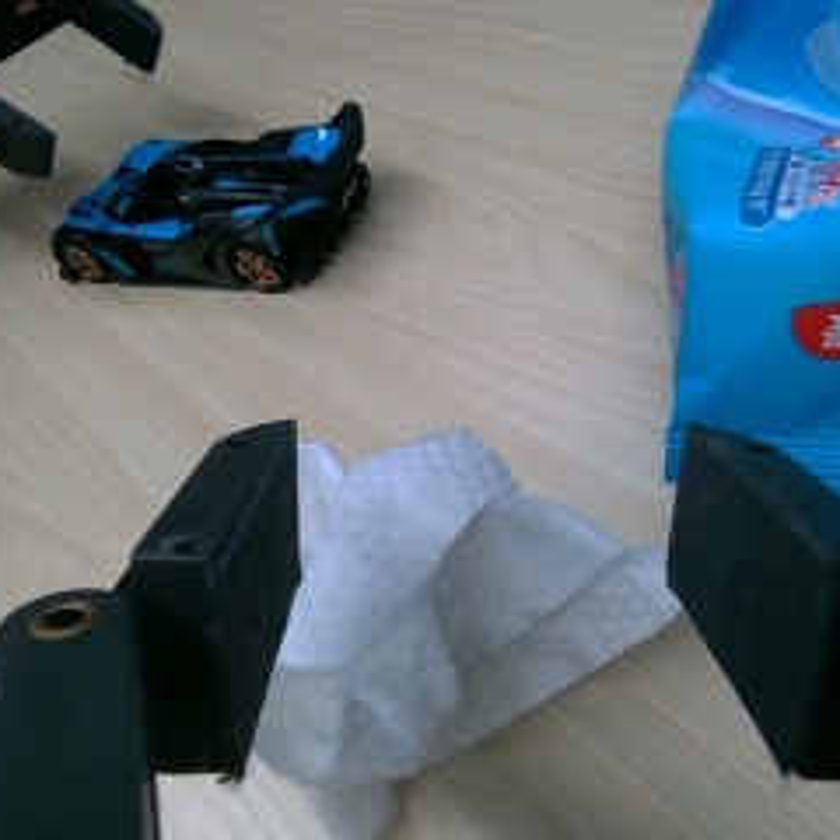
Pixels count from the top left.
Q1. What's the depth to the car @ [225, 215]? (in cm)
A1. That's 26.6cm.

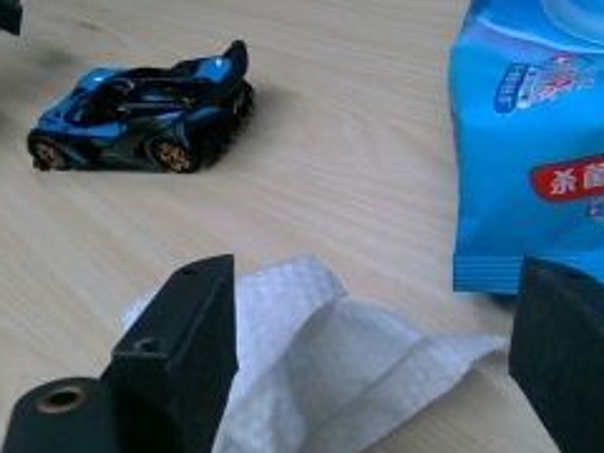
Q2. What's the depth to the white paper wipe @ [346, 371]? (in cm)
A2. That's 15.6cm.

